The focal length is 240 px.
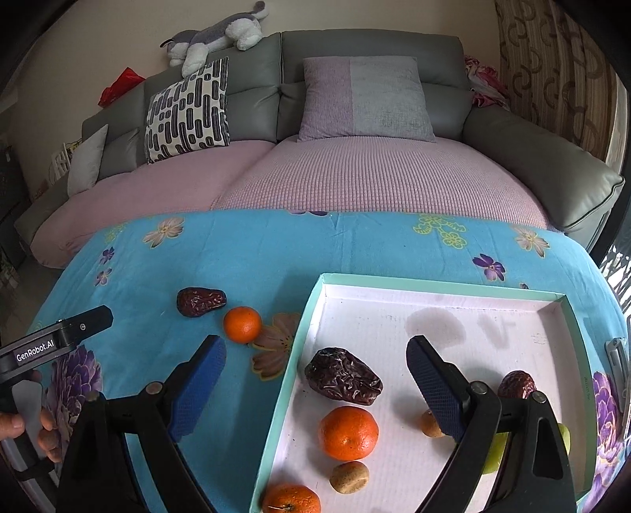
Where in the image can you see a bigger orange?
[348,433]

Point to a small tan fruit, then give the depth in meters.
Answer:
(349,478), 0.107 meters

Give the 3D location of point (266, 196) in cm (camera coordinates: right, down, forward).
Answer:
(-8.8, -13.9, 42.7)

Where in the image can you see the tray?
[434, 281]

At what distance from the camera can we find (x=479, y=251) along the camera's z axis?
262 mm

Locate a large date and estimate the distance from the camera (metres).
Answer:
(342, 381), 0.150 metres

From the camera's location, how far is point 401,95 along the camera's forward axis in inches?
21.12

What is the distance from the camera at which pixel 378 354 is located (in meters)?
0.189

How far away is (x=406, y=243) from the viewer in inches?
11.13

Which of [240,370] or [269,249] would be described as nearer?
[240,370]

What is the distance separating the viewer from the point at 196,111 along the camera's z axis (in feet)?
2.120

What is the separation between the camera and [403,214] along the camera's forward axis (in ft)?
1.080

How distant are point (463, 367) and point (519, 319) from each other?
0.098 meters

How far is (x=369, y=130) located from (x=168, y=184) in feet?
1.869

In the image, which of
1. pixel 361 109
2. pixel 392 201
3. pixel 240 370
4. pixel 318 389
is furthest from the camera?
pixel 361 109

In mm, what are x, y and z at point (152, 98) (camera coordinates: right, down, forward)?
(-698, -749, 662)

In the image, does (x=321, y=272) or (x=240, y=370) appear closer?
(x=240, y=370)

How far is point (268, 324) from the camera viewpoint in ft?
0.741

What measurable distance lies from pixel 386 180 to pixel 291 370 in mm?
371

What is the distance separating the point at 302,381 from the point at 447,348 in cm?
12.7

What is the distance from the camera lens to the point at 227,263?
11.35 inches
